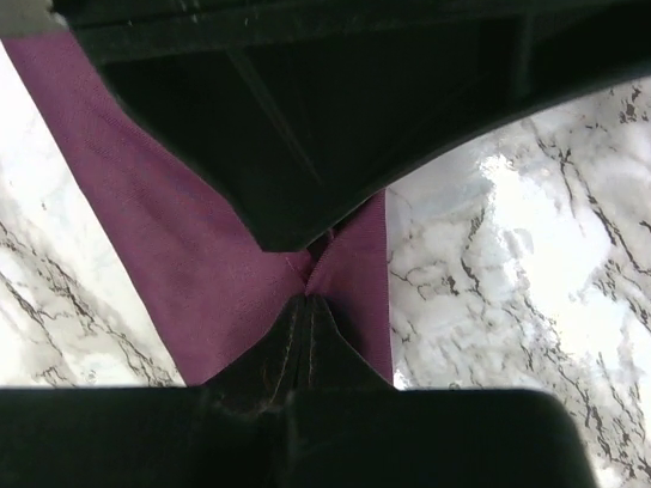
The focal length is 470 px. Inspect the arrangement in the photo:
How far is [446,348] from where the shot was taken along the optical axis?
15.5 cm

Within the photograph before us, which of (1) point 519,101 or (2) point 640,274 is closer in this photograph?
(1) point 519,101

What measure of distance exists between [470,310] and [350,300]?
3.9 centimetres

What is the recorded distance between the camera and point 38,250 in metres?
0.17

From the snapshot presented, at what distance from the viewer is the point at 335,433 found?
0.105ft

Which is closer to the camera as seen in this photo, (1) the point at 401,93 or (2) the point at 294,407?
(2) the point at 294,407

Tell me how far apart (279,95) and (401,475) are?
6.7cm

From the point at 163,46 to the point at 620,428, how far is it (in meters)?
0.17

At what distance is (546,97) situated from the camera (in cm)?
6.8

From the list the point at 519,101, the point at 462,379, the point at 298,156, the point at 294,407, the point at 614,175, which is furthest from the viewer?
the point at 462,379

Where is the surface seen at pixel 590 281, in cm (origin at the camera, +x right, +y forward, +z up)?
(8.0, 14.1, -1.1)

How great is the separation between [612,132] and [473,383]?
88mm

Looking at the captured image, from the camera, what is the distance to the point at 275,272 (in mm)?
154

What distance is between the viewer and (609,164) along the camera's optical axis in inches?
5.15

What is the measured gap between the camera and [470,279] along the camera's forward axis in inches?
5.79

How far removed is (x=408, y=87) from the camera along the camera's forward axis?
3.19 inches

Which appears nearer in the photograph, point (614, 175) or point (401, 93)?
point (401, 93)

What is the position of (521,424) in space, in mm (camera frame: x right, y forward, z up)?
(13, 32, -12)

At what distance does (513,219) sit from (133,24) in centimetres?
11.5

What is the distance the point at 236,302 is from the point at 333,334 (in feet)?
0.20

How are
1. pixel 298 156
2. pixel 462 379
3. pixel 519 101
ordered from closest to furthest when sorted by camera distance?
1. pixel 519 101
2. pixel 298 156
3. pixel 462 379

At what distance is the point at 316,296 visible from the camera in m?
0.15

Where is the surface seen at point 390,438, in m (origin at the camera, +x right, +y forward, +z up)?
(0.004, 0.032, -0.013)
